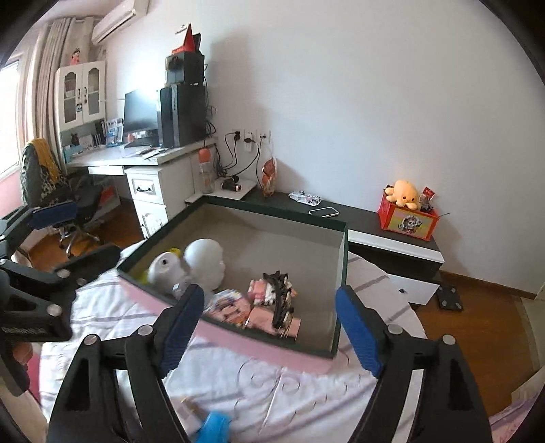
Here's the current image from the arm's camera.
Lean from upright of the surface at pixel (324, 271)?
~89°
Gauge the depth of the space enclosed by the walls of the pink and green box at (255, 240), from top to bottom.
~5.0 centimeters
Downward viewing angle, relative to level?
~32°
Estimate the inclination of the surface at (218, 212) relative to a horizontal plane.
~77°
